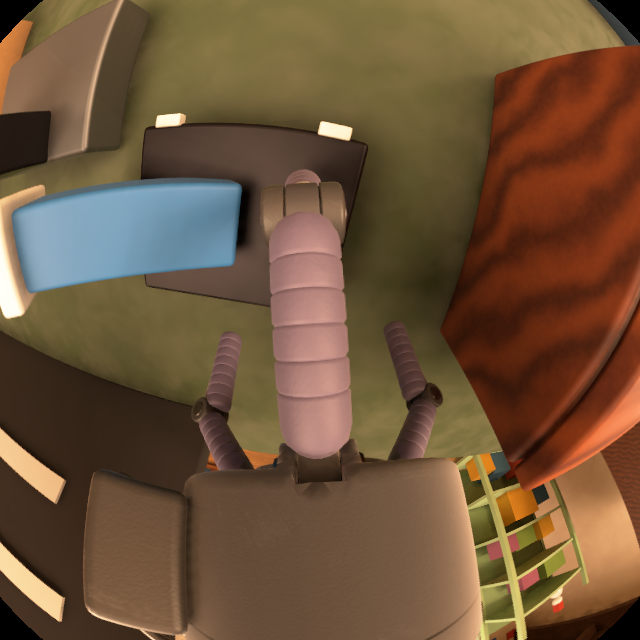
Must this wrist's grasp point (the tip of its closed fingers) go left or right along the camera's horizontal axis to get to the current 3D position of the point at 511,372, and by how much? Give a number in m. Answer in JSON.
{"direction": "right", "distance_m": 0.111}

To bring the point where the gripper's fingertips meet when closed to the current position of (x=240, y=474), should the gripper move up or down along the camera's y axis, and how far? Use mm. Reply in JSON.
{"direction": "down", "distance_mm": 41}

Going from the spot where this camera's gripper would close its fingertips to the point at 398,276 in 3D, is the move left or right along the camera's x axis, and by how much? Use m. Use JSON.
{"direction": "right", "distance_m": 0.063}

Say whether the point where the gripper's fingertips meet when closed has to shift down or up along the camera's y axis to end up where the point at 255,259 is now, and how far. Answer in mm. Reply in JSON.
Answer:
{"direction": "up", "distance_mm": 19}

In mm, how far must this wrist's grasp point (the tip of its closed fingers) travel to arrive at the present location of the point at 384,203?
80

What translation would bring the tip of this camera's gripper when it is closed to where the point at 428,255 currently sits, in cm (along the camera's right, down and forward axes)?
(8.4, -3.4, 3.7)

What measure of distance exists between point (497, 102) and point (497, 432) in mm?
212

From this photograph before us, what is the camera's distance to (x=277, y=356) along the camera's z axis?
0.04 metres

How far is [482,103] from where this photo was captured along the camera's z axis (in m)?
0.10

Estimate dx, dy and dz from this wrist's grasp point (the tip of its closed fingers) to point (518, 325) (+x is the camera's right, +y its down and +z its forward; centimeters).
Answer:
(11.3, 1.6, -2.3)

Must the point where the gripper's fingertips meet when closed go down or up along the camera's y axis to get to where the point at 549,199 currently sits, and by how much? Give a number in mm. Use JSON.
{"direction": "up", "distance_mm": 47}

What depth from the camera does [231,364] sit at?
0.433ft

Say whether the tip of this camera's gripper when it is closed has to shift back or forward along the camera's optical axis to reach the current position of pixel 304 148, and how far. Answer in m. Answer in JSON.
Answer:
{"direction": "back", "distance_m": 0.033}

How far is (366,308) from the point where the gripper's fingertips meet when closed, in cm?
7.5

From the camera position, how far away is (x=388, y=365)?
0.23 meters

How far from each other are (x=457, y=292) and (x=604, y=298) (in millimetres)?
123

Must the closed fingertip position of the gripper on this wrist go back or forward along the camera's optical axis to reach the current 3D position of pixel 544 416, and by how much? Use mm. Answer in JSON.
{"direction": "back", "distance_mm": 51}

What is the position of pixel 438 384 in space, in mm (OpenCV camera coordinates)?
(126, 69, 246)

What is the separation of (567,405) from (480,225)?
126 millimetres

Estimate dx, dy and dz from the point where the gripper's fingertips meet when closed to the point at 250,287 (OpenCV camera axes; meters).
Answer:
(-0.034, -0.005, 0.007)
